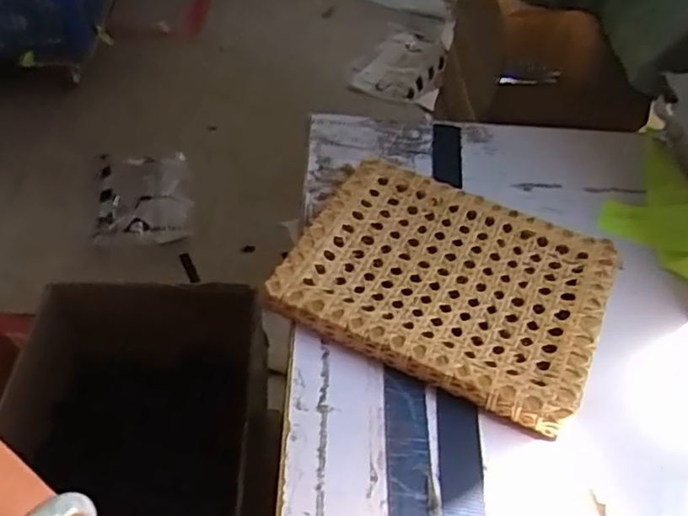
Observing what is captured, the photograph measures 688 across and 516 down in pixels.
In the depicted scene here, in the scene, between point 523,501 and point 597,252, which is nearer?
point 523,501

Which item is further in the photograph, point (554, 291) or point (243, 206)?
point (243, 206)

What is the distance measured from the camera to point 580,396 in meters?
0.593

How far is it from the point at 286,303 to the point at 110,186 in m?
1.336

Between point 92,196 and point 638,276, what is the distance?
62.57 inches

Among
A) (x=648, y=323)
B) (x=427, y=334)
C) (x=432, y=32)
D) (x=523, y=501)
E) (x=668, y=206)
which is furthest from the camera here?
(x=432, y=32)

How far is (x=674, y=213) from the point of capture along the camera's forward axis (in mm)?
786

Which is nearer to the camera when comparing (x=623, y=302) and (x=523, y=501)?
(x=523, y=501)

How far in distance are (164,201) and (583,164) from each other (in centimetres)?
111.6

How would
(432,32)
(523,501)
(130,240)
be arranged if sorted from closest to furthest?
(523,501)
(130,240)
(432,32)

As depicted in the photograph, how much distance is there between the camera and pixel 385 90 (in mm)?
2310

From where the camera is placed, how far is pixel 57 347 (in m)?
1.102

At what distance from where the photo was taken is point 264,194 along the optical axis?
1.790 m

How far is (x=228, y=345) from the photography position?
110.0cm

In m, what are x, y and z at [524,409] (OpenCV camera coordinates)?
(0.160, 0.135, 0.587)

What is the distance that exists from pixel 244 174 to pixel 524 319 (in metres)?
1.259

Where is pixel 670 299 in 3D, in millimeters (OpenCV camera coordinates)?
(364, 46, 734)

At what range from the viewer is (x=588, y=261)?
0.715m

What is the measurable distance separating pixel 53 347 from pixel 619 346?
88.1 cm

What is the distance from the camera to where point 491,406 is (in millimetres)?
596

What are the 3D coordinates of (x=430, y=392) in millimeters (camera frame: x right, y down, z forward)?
(81, 126, 617)

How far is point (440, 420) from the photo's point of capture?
0.596 metres

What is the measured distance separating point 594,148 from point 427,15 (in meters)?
2.019
